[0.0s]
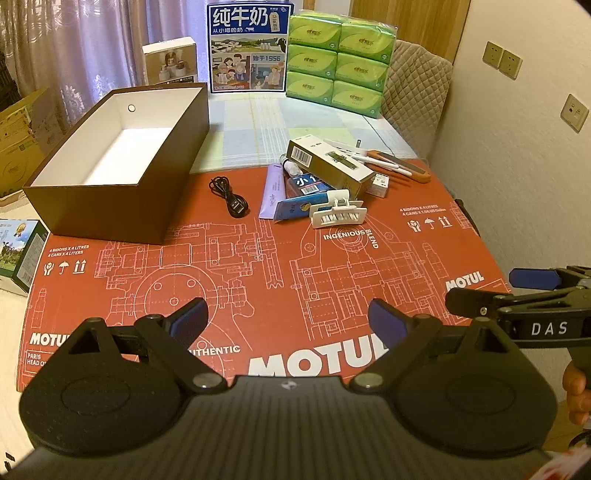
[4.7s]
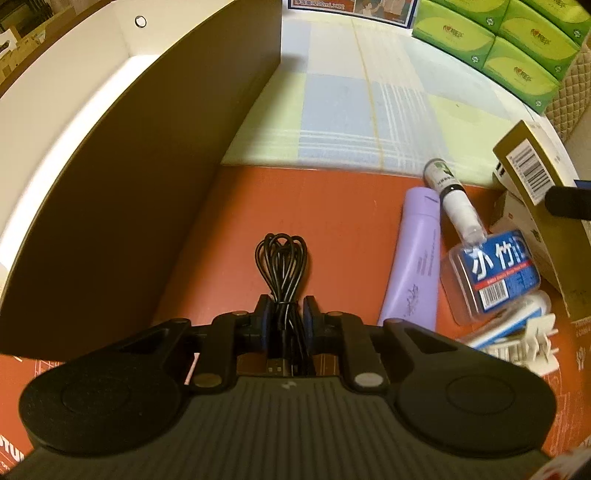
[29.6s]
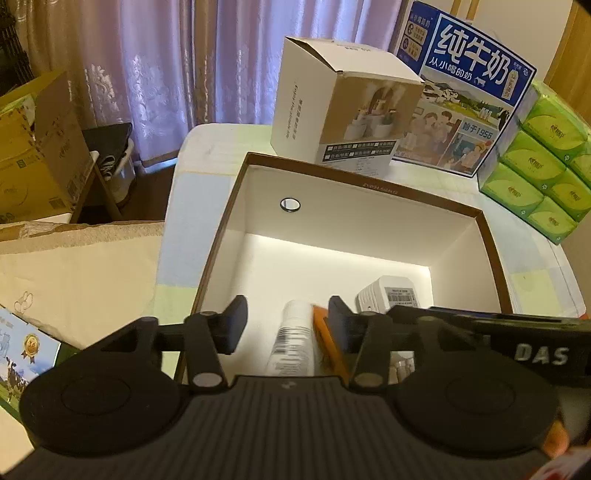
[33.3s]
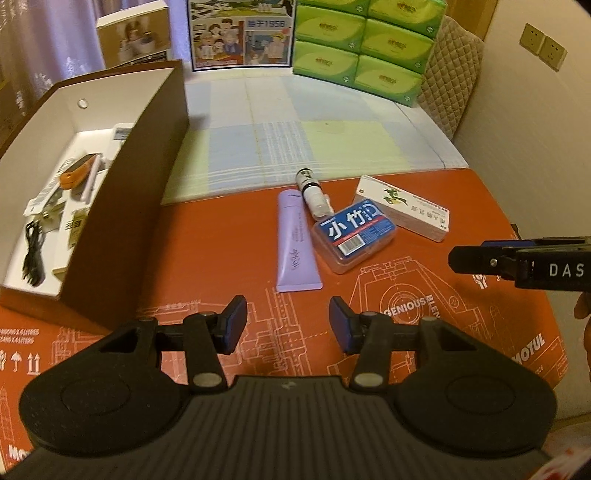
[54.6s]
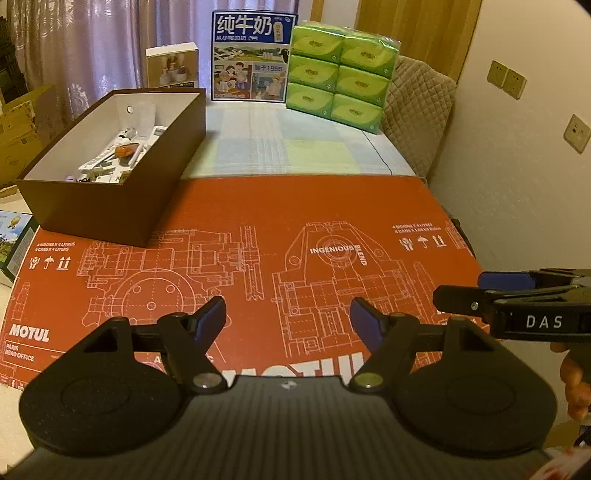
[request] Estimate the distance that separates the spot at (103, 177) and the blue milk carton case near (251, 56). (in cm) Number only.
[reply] 50.1
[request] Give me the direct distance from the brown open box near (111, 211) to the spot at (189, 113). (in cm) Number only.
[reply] 24.3
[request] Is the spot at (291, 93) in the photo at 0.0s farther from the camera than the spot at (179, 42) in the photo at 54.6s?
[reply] Nope.
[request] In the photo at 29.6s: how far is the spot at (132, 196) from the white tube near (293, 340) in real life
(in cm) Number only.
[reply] 137.4
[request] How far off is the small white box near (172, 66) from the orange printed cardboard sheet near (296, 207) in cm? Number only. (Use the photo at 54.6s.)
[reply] 48.3
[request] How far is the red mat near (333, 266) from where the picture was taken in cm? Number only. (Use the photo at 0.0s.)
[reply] 37.9
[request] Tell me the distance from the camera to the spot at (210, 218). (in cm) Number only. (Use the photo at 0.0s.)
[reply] 42.1
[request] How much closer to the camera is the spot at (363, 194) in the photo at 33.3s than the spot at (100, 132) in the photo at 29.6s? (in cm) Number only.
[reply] 76.9
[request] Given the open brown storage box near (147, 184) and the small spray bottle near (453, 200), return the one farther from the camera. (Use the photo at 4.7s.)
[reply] small spray bottle
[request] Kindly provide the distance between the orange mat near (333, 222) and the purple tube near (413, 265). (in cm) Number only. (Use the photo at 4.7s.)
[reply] 6.6
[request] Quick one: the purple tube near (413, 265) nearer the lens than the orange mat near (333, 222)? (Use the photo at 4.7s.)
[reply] Yep.
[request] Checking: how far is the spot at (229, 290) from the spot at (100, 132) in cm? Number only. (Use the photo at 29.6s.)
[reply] 134.3
